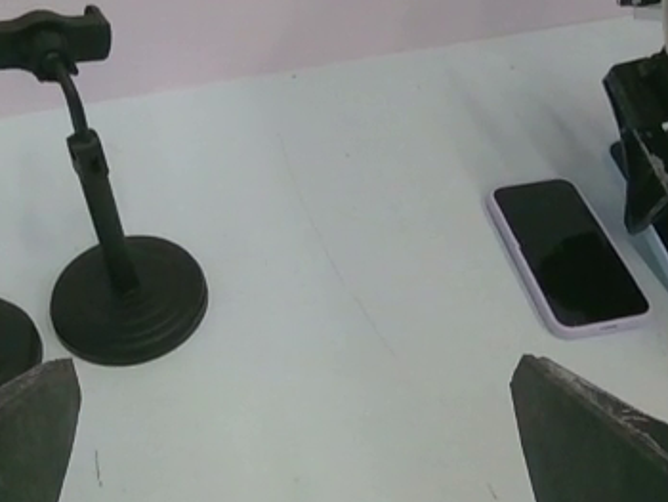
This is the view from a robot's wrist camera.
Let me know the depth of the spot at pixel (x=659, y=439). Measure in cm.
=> about 9.7 centimetres
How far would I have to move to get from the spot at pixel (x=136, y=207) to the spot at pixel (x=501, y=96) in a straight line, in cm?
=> about 35.2 centimetres
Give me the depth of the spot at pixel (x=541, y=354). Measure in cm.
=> about 51.0 centimetres
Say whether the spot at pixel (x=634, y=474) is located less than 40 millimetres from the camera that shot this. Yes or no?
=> no
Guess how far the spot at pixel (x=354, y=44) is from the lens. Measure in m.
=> about 0.744 metres
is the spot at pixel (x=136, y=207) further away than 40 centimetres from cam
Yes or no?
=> yes
